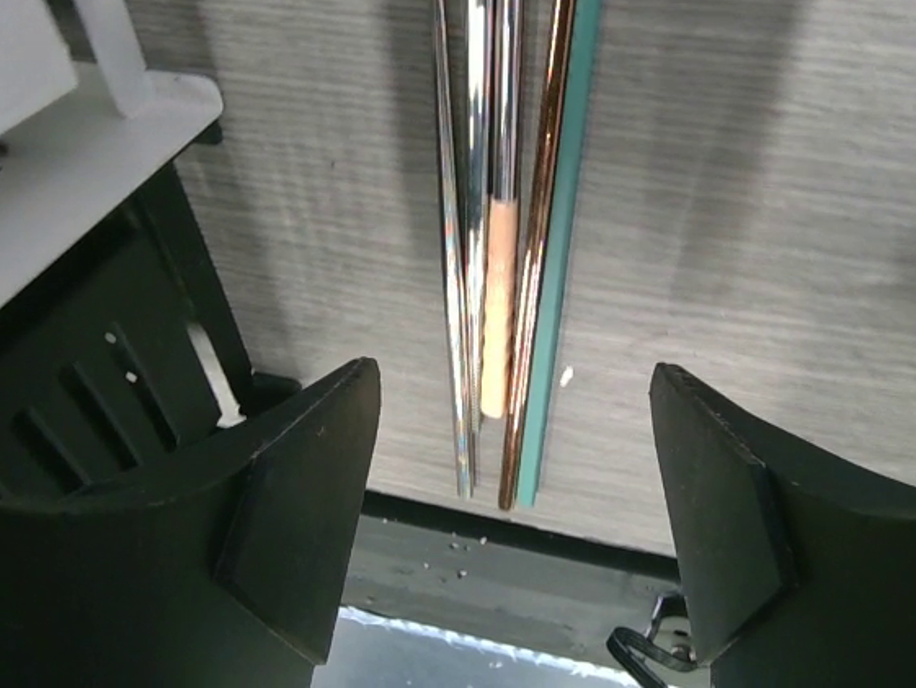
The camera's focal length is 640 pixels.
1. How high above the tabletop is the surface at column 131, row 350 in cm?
4.3
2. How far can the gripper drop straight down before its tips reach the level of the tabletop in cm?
2.9
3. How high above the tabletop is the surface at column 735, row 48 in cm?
0.0
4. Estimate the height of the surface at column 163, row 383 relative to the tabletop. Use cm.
3.9
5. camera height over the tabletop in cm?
12.5
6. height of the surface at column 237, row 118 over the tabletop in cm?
0.0
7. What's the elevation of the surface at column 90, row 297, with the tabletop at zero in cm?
4.5
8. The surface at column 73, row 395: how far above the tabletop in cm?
6.0
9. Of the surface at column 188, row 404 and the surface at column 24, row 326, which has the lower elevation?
surface at column 188, row 404
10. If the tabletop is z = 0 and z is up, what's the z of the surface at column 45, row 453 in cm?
7.1
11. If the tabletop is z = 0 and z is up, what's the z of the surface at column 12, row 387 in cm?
6.8
